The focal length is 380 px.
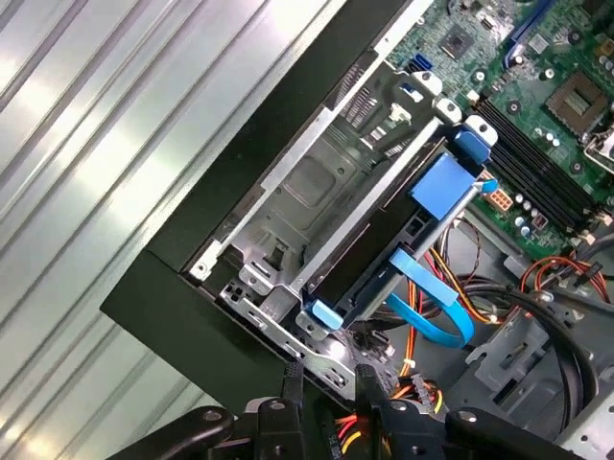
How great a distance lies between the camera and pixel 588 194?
0.32 meters

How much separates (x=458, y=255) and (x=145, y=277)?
0.875 ft

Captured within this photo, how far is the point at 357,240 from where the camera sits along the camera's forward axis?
183 millimetres

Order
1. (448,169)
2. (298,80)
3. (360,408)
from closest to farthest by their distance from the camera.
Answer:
(360,408)
(298,80)
(448,169)

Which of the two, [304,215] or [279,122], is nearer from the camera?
[279,122]

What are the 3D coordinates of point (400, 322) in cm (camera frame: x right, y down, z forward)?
(6.6, 6.2, 26.7)

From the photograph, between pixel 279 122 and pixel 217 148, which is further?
pixel 217 148

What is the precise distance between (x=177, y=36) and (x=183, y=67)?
1.02 inches

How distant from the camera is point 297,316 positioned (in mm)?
182

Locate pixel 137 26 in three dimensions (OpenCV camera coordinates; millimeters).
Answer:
(-144, -177, 318)

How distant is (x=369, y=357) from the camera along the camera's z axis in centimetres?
28.6

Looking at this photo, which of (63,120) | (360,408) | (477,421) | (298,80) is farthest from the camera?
(63,120)

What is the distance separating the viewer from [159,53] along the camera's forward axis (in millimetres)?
321

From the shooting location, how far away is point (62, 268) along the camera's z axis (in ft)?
1.11

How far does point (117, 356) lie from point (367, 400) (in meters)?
0.30

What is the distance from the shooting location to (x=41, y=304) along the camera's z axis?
341 millimetres

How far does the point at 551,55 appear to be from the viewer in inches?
12.23

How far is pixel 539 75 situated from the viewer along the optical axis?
1.020 feet

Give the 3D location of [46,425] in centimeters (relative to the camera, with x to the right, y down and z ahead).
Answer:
(-24.3, 17.7, 34.9)

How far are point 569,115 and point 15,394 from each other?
0.55 metres

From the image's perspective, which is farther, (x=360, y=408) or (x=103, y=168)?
(x=103, y=168)

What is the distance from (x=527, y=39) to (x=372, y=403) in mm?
329

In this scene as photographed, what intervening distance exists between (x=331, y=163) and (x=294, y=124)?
0.565ft
